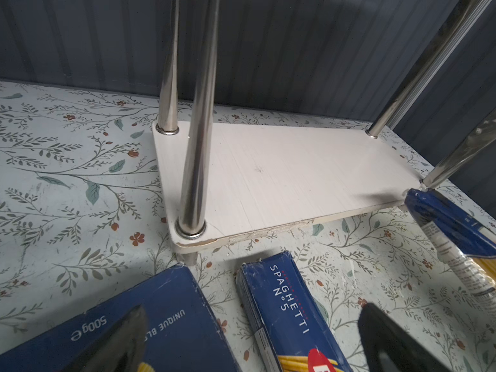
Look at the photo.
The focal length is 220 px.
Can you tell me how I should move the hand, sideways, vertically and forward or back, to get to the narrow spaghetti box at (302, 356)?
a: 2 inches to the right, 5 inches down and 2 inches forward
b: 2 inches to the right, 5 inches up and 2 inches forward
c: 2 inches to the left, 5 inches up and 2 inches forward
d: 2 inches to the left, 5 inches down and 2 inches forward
a
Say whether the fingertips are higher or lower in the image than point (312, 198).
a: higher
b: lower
b
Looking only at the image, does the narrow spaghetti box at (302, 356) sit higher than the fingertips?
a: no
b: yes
a
